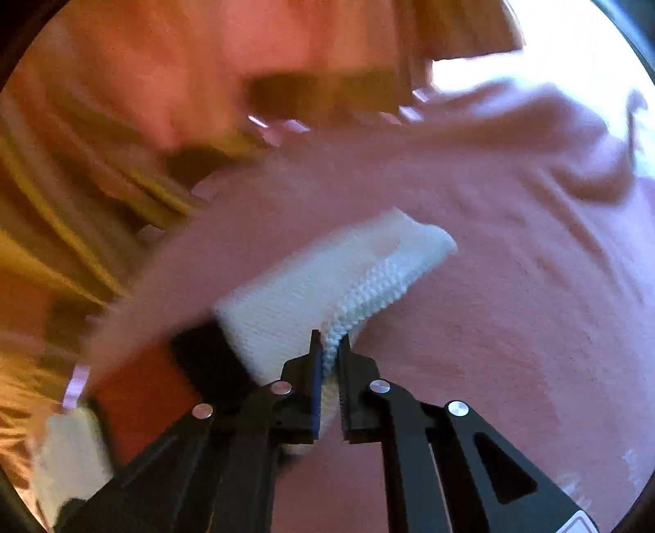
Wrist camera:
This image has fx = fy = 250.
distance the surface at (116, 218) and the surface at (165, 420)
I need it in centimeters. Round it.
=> 21 centimeters
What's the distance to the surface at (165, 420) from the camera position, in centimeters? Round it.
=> 12 centimeters
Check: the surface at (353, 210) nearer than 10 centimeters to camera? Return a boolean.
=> false
